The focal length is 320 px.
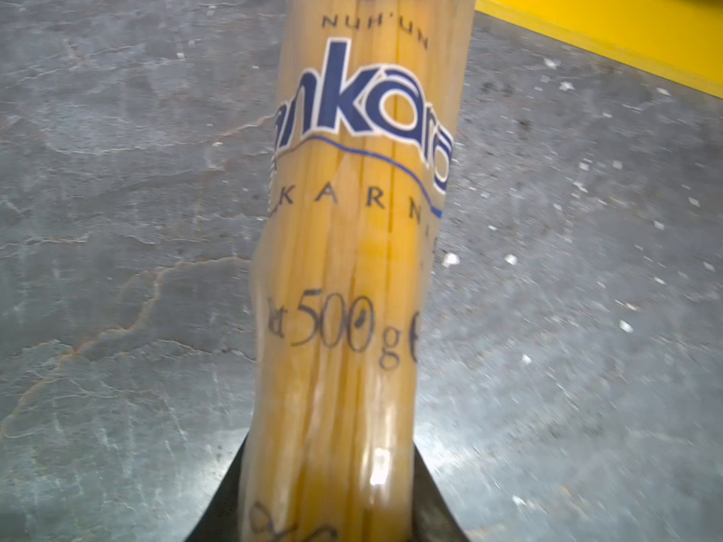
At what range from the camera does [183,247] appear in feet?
0.66

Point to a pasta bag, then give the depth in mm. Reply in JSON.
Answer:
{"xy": [357, 225], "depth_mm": 65}

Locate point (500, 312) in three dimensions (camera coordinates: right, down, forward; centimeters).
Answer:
(10.4, 2.9, 26.0)

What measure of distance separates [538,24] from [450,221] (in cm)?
20.2

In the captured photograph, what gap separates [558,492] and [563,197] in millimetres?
214

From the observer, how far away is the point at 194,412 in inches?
7.54

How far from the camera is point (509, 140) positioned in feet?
0.93

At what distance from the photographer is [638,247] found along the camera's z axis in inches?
12.04

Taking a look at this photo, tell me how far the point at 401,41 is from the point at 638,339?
0.32 metres

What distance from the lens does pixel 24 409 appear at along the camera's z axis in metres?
0.17

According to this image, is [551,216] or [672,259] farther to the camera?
[672,259]

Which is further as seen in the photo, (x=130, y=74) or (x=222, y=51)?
(x=222, y=51)

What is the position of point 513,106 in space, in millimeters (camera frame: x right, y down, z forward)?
(130, -135, 290)

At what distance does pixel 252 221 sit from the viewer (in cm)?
21.5

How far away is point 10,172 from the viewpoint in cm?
17.4

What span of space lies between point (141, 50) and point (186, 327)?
186 millimetres

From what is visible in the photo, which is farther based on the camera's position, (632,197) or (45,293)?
(632,197)

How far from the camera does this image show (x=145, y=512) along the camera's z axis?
17.8 cm
